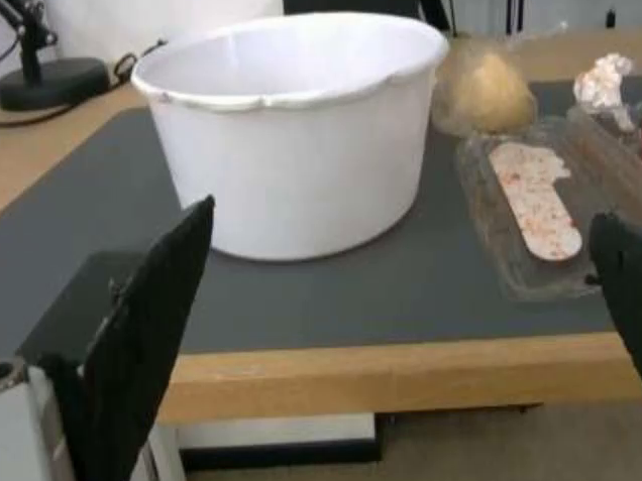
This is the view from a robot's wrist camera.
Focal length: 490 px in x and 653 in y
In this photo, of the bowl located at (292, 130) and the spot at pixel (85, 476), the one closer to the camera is the spot at pixel (85, 476).
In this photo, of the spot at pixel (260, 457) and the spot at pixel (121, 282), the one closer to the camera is the spot at pixel (121, 282).
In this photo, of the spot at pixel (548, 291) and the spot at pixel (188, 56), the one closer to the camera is the spot at pixel (548, 291).
